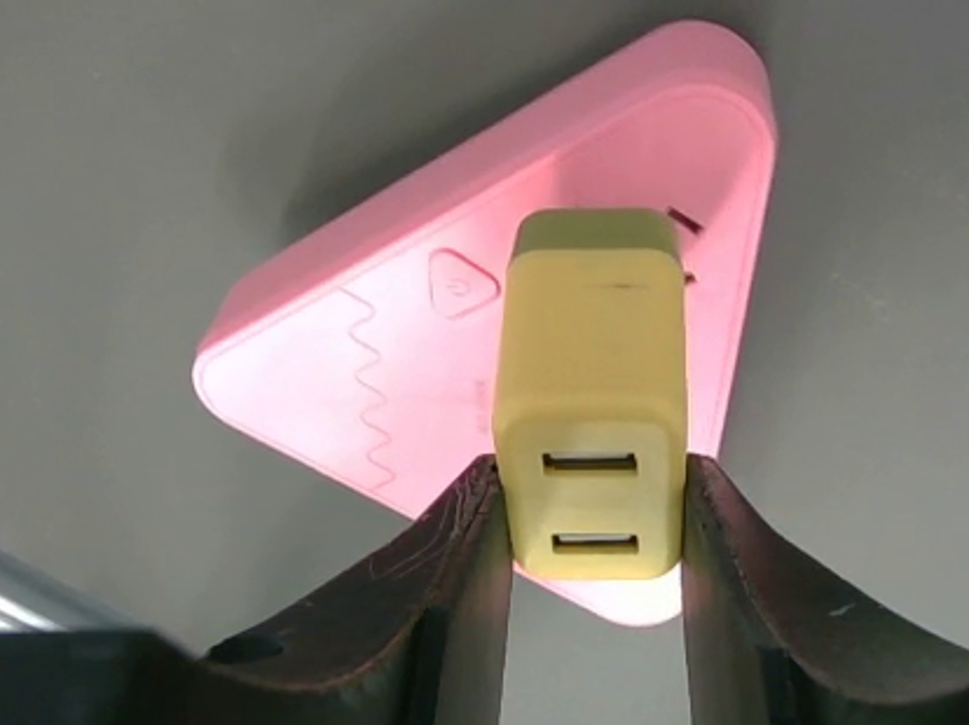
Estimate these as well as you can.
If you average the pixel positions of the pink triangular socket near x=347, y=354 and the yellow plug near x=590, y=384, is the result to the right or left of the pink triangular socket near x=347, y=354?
right
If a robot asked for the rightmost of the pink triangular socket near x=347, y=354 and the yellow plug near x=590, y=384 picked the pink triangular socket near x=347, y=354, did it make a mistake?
yes
